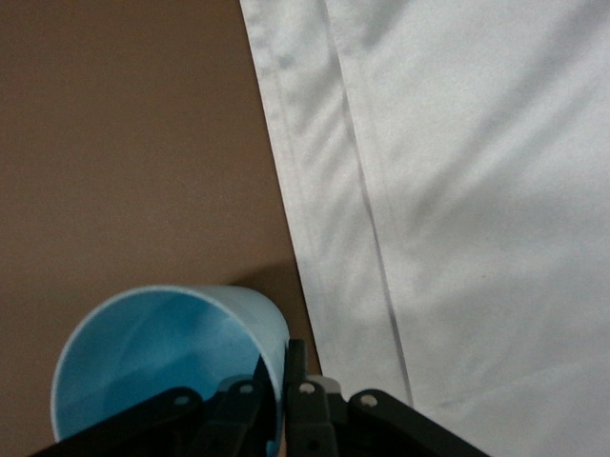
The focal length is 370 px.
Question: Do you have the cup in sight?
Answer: Yes

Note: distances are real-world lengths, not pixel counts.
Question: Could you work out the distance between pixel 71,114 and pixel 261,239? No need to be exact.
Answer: 121 mm

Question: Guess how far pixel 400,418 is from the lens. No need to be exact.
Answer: 103 mm

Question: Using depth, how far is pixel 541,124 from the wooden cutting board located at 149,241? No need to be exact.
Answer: I don't see a wooden cutting board.

